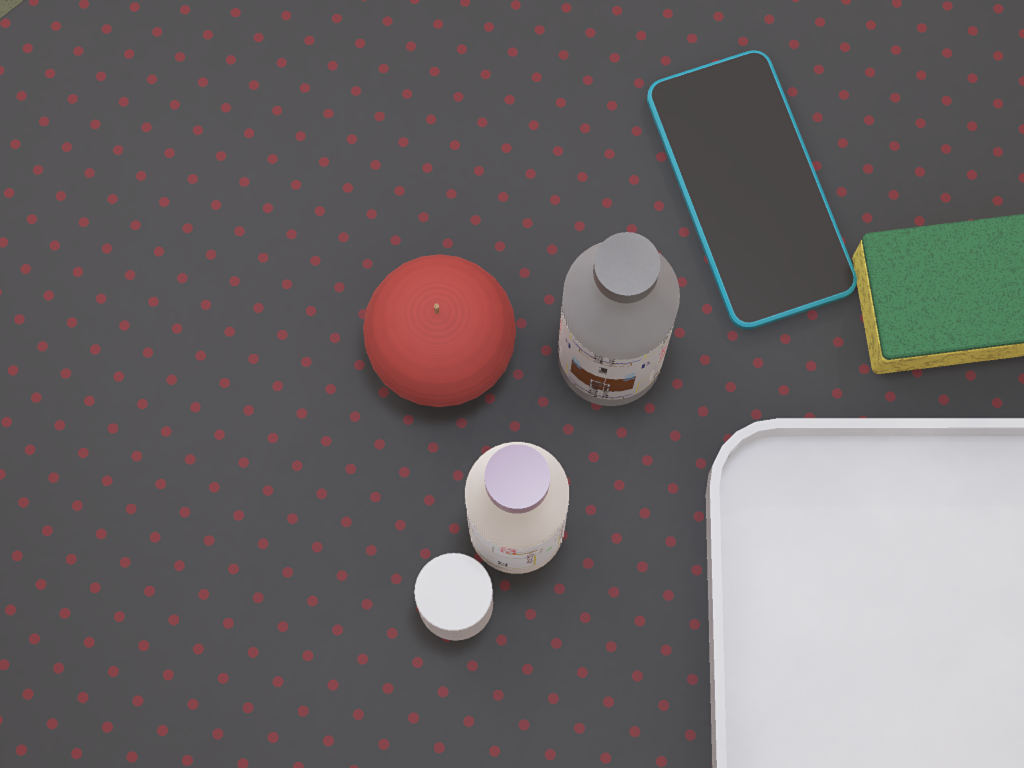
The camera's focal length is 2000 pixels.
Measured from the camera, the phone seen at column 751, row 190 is 1078 millimetres away.
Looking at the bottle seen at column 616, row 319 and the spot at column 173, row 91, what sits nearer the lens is the bottle seen at column 616, row 319.
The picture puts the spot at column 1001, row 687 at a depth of 1019 millimetres.
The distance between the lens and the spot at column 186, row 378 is 1061 millimetres.
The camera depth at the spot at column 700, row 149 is 1083 millimetres.
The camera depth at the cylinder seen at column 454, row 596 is 990 millimetres.
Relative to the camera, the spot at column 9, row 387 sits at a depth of 1060 millimetres.
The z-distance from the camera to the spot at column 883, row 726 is 1014 millimetres.
